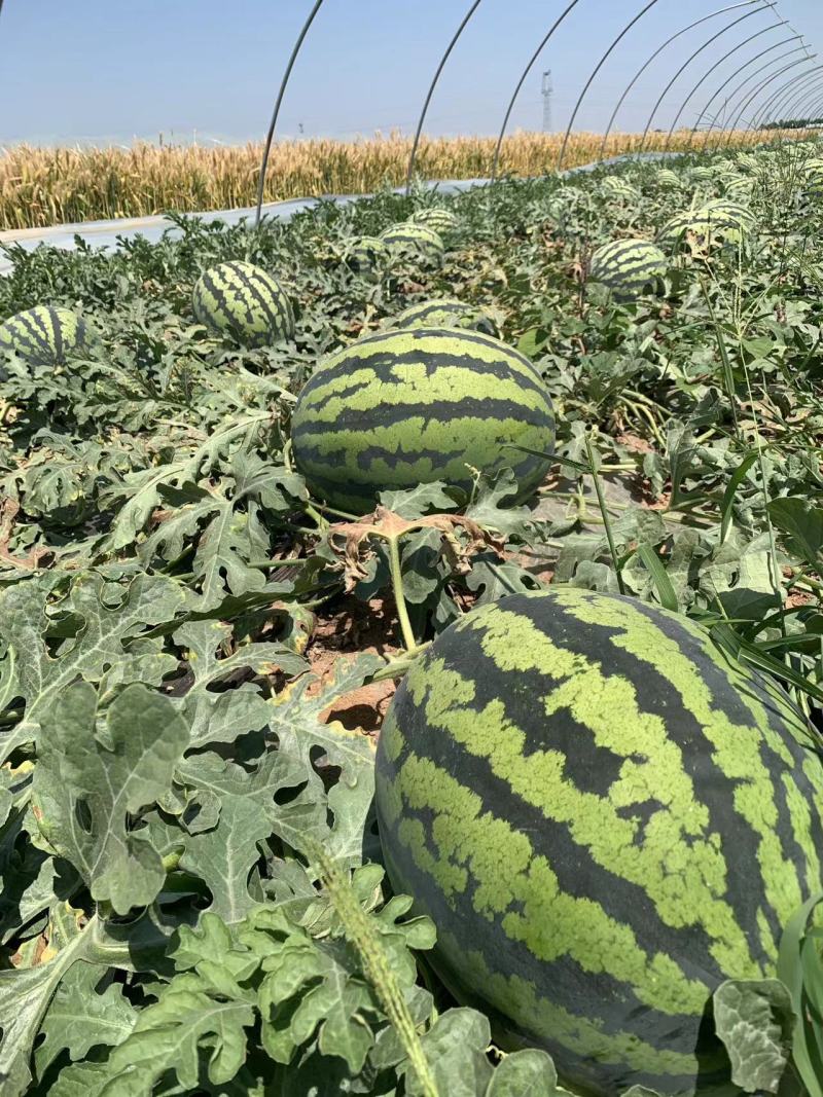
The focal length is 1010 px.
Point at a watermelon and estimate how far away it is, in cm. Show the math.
Pixel: (420, 415)
Edges: (292, 431), (548, 400)
Apparent span = sqrt((548 - 292)**2 + (431 - 400)**2) = 258 px
Real span ~ 30.2 cm
Distance = focal length * real span / apparent span = 1010 * 30.2 / 258 = 118.2 cm
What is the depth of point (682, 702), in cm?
70.8
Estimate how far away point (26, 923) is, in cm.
78.2
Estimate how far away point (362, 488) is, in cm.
120.1
